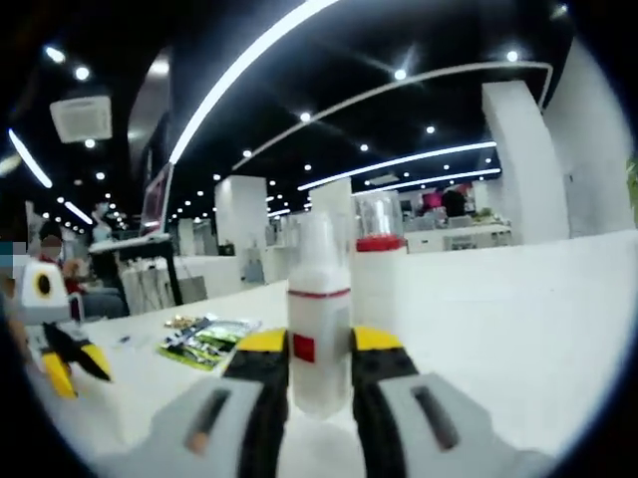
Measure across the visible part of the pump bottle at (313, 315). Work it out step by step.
True span ≈ 2.9 cm
Edges: (288, 315), (350, 315)
Span in the image = 350 - 288 = 62 px
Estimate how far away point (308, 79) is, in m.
2.036
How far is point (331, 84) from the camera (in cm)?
215.1
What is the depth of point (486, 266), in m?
0.443
